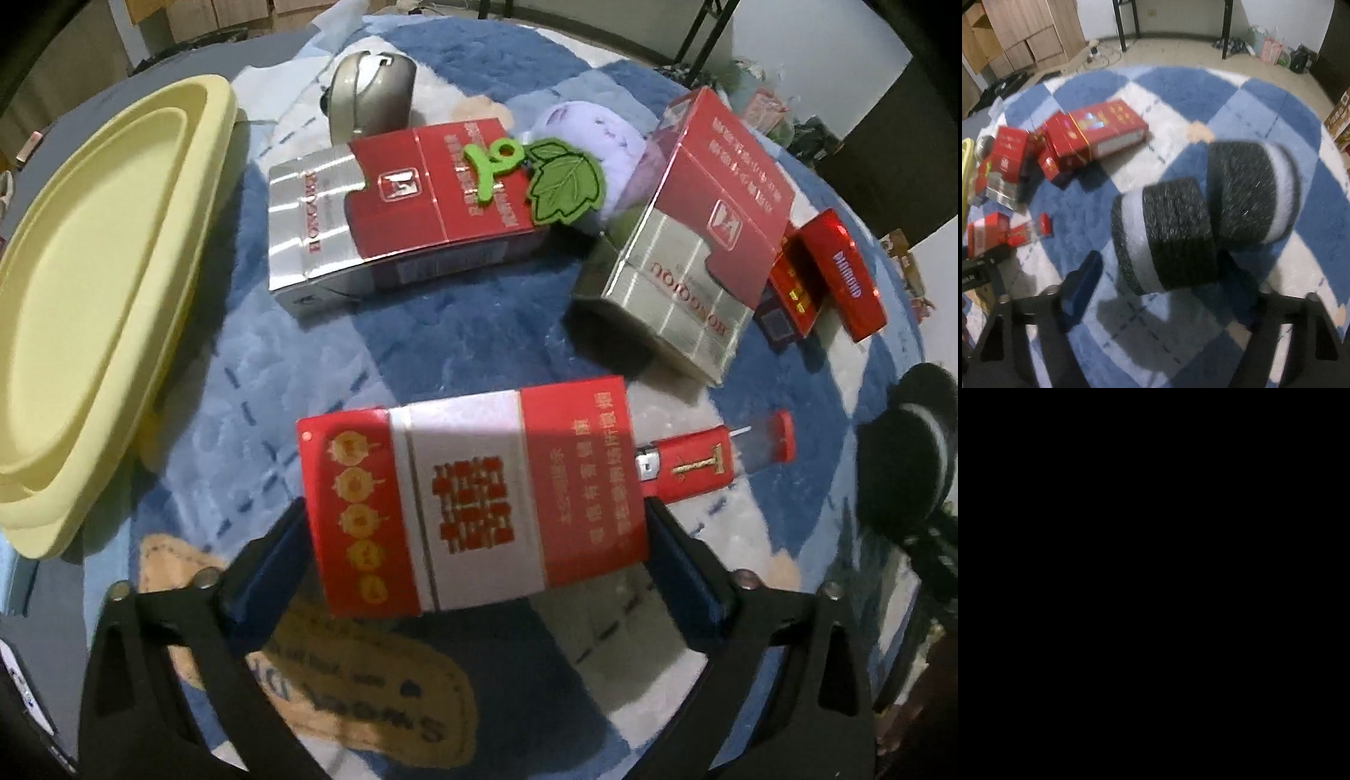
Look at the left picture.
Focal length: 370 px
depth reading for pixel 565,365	12 cm
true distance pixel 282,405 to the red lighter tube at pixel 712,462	15 cm
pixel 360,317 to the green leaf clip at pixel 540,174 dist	7 cm
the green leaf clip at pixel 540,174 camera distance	10 cm
